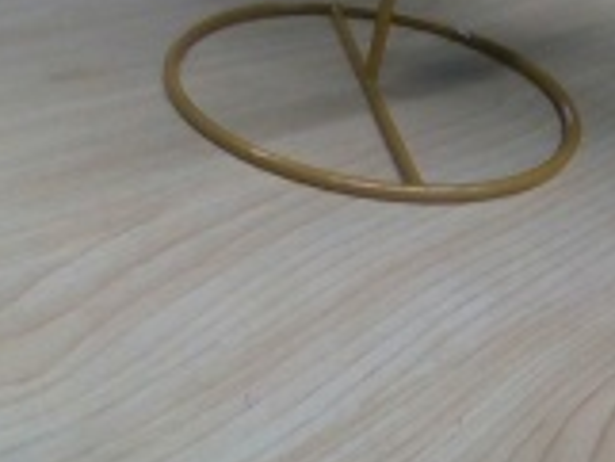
lens-to-pixel (399, 127) distance = 31cm.
lens-to-pixel (544, 379) distance = 21cm.
lens-to-pixel (372, 360) distance = 21cm.
lens-to-pixel (127, 334) distance = 20cm.
lens-to-pixel (181, 429) distance = 18cm.
lens-to-pixel (399, 337) distance = 22cm.
distance between pixel (399, 127) and pixel (399, 337) = 11cm.
lens-to-pixel (189, 372) distance = 19cm.
